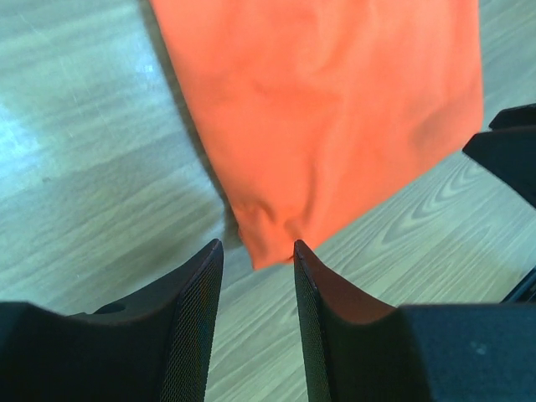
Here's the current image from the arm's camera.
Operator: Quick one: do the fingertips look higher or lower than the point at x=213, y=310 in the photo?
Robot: Higher.
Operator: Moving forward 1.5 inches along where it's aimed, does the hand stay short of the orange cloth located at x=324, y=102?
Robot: Yep.
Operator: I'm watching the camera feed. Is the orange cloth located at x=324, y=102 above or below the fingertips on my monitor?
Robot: Above.
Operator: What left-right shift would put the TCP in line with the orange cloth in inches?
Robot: right by 1.4
